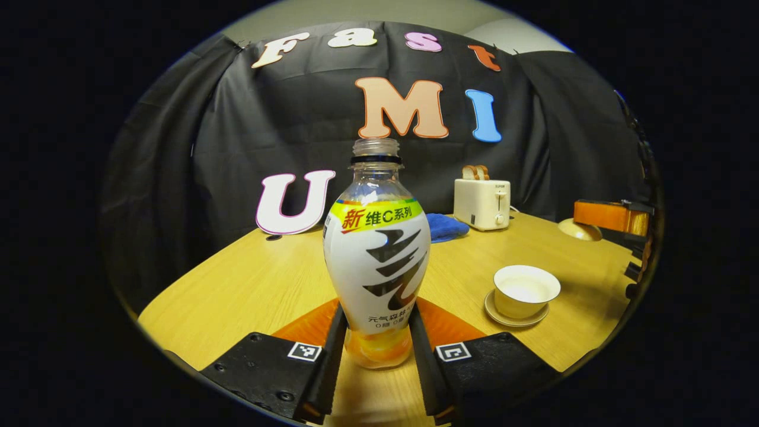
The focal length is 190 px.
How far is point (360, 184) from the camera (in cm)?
9.3
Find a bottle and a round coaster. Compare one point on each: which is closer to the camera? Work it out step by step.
Bottle: at (375, 236), depth ~ 8.2 cm
Round coaster: at (512, 322), depth ~ 13.4 cm
Comparison: 8.2 < 13.4
Closer: bottle
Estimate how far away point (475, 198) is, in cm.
52.3
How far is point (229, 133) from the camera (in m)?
0.577
